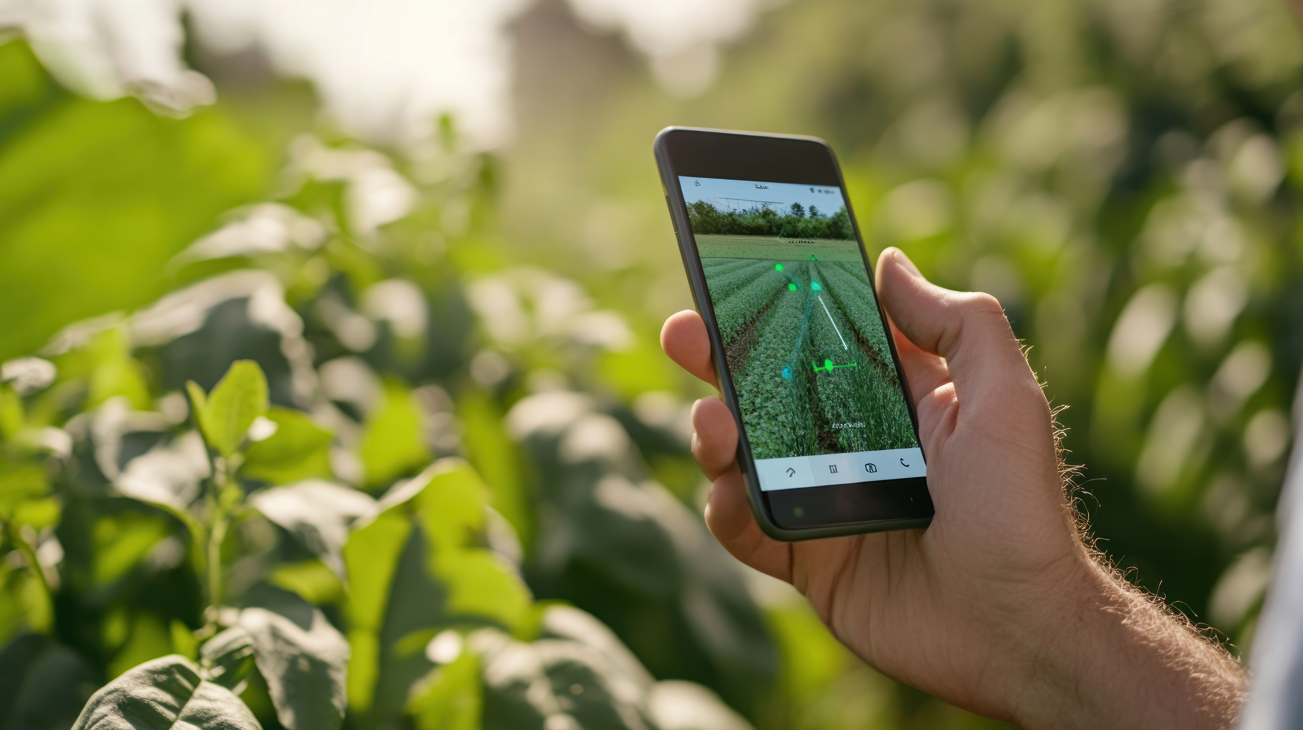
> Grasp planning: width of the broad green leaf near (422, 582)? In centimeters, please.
approximately 6.1cm
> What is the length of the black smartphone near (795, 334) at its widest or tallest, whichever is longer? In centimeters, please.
approximately 16.7cm
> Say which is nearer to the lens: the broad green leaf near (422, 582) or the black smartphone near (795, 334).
the broad green leaf
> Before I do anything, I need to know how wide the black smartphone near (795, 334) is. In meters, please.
approximately 0.067m
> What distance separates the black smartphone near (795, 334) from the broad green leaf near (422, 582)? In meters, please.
approximately 0.170m
